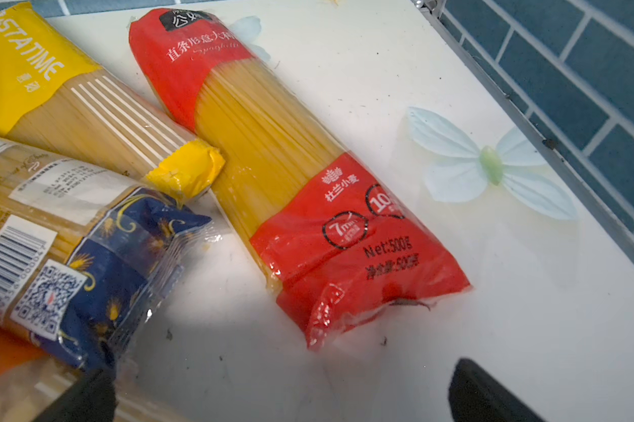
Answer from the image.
What's the along-axis gap between the gripper tips and the red spaghetti pack seen at (346,255)? (in cm) No need to be exact. 6 cm
Exercise: find the lateral displacement from the fingertips to the red spaghetti pack seen at (346,255). (in cm) No need to be exact. right: 3 cm
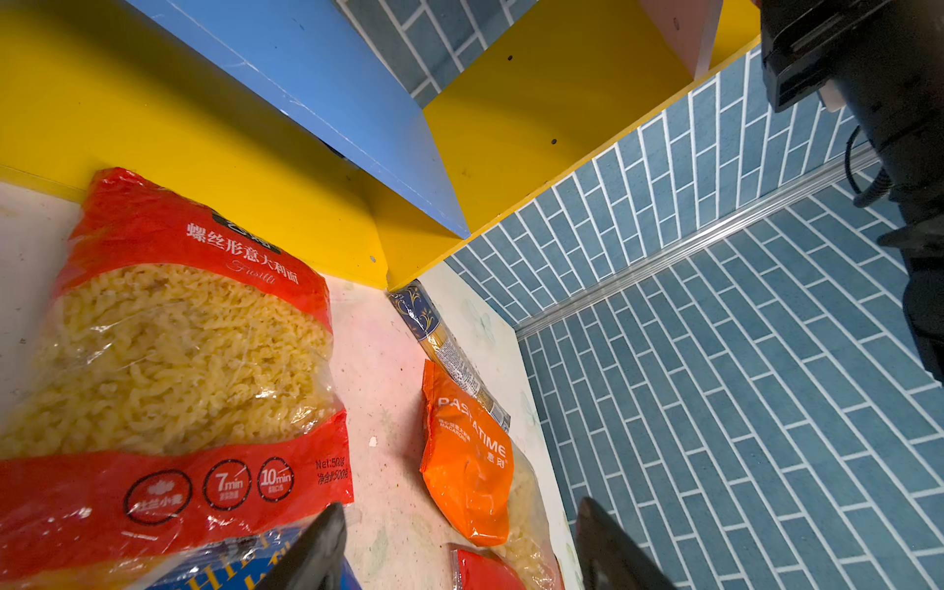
What's the along-axis gap between the gripper tips and the orange bag seen at (467,468)? (in cm) No need to be exact. 20 cm
Exercise: find the lateral displacement from the fingertips to the red spaghetti pack seen at (175,431). (in cm) No need to be exact. left: 13 cm
